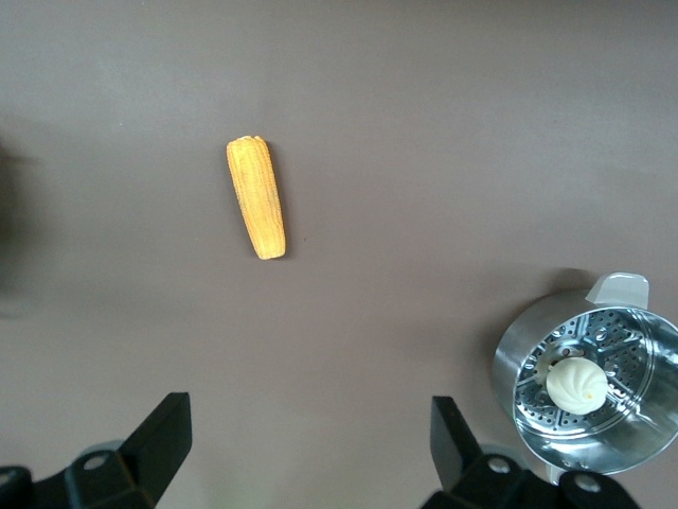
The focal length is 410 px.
1. You're looking through the wrist camera. How would you move to aim straight at the yellow corn cob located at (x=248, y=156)?
3.9 inches left and 5.5 inches up, roughly.
2. how far till the fingertips are even with the yellow corn cob
Around 13.7 inches forward.
